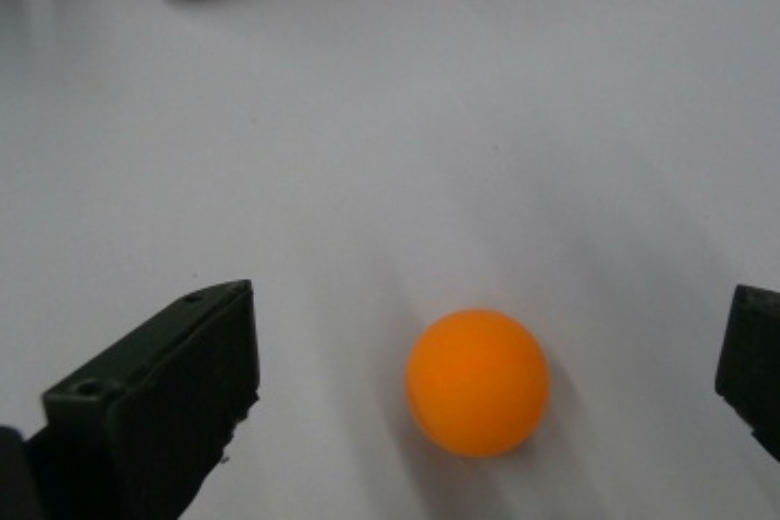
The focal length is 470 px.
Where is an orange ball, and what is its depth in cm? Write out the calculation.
Pixel: (475, 375)
Edges: (476, 310), (476, 456)
Apparent size = 456 − 310 = 146 px
True size ≈ 3.8 cm
Depth = focal length × true size / apparent size = 470 × 3.8 / 146 = 12.2 cm
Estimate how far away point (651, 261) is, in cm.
16.7
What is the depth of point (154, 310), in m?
0.166
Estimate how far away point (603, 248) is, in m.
0.170
